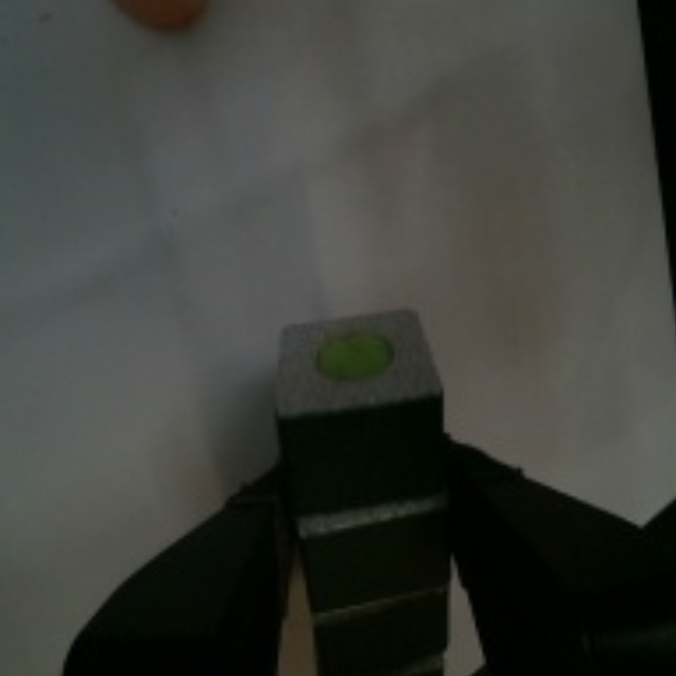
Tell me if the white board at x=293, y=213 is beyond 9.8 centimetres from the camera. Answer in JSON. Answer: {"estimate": true}
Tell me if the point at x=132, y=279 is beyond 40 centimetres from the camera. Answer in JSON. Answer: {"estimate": false}
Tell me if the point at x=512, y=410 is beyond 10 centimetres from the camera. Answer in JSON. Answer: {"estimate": true}
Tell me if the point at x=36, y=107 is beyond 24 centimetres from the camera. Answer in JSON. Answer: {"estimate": false}
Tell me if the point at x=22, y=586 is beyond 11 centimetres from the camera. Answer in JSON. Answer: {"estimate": true}
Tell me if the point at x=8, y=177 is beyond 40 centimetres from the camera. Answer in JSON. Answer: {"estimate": false}
